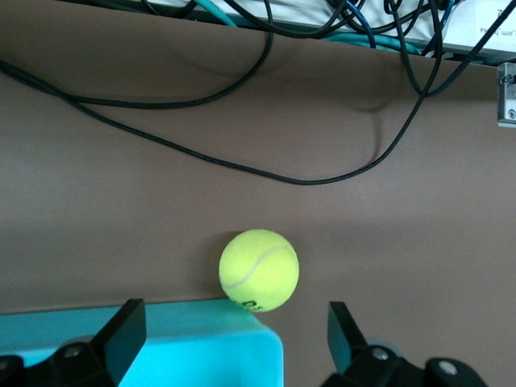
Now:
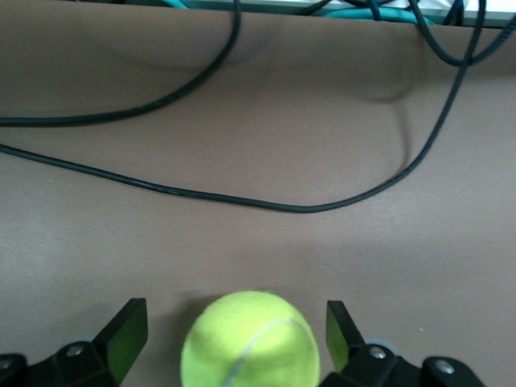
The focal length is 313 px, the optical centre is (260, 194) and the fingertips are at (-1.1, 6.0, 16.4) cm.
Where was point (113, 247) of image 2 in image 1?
[174, 194]
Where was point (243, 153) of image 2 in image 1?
[264, 139]
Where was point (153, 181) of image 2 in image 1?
[204, 153]
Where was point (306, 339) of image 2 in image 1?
[294, 259]
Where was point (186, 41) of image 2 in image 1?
[232, 53]
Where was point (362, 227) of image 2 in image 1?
[338, 199]
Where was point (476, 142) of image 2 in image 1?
[427, 148]
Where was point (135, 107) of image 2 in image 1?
[194, 100]
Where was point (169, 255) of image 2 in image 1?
[210, 203]
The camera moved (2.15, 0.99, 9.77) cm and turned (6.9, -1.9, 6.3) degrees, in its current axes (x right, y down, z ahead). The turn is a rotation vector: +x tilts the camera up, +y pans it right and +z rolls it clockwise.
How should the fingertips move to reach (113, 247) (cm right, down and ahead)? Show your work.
Same point in image 1: (174, 194)
Lens distortion: small
With the camera's turn undone = (174, 194) rotated by (-6.9, 1.9, -6.3) degrees = (187, 241)
Shift in x = 187 − 113 = 74 px
Pixels from centre = 187 − 260 = -73 px
Depth = (focal length × move right − pixels from centre × move ahead) / shift = (313 × 2.15 − (-73) × 9.77) / 74 = (672.95 − (-713.21)) / 74 = 1386.16 / 74 = 18.7 cm
Right of the camera = (x − centre x) × depth / focal length = (113 − 260) × 18.7 / 313 = -8.8 cm
Down from the camera = (y − centre y) × depth / focal length = (247 − 194) × 18.7 / 313 = 3.2 cm
Offset = (right, down, depth) − fingertips = (-8.8, 3.2, 18.7) − (-1.1, 6.0, 16.4) = (-7.7, -2.8, 2.3) cm
Between the fingers? no
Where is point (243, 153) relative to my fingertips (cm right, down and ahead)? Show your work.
Same point in image 1: (264, 139)
Lens distortion: small
With the camera's turn undone = (264, 139) rotated by (-6.9, 1.9, -6.3) degrees = (270, 176)
Shift in x = 270 − 243 = 27 px
Pixels from centre = 270 − 260 = 10 px
Depth = (focal length × move right − pixels from centre × move ahead) / shift = (313 × 2.15 − 10 × 9.77) / 27 = (672.95 − 97.7) / 27 = 575.25 / 27 = 21.3 cm
Right of the camera = (x − centre x) × depth / focal length = (243 − 260) × 21.3 / 313 = -1.2 cm
Down from the camera = (y − centre y) × depth / focal length = (153 − 194) × 21.3 / 313 = -2.8 cm
Offset = (right, down, depth) − fingertips = (-1.2, -2.8, 21.3) − (-1.1, 6.0, 16.4) = (-0.1, -8.8, 4.9) cm
Between the fingers? no
